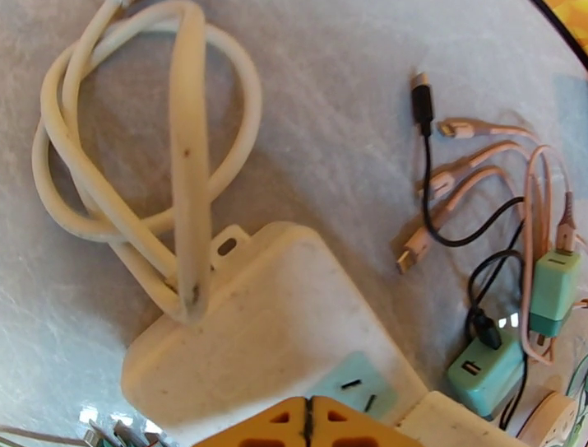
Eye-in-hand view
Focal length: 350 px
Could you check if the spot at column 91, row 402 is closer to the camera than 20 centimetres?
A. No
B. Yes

B.

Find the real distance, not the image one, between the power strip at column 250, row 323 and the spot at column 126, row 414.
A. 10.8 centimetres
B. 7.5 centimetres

B.

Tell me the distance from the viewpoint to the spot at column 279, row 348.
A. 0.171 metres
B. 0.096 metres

B.

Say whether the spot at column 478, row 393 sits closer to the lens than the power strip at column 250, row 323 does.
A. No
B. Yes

A.

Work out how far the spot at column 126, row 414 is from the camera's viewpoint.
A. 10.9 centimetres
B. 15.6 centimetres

A.

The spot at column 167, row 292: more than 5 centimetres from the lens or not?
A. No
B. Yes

B.

